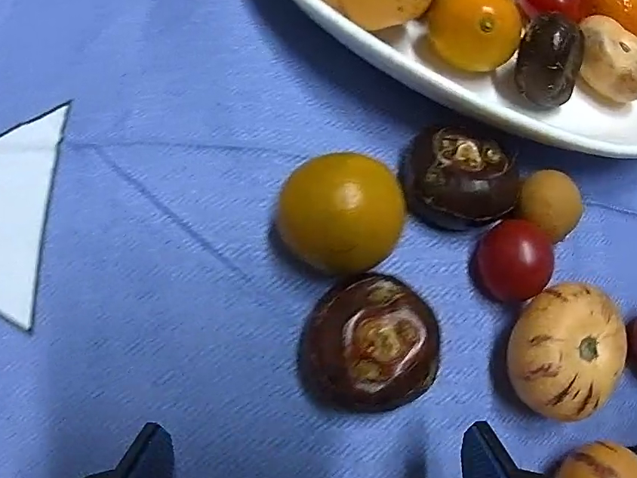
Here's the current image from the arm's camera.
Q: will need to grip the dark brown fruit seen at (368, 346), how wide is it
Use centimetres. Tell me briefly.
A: In reality, the dark brown fruit seen at (368, 346) is 4.0 centimetres wide.
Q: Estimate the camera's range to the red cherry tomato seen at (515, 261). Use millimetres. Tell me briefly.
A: Looking through the camera, the red cherry tomato seen at (515, 261) is about 140 millimetres away.
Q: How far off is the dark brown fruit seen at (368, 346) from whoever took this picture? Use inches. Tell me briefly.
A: The distance from the camera to the dark brown fruit seen at (368, 346) is 5.1 inches.
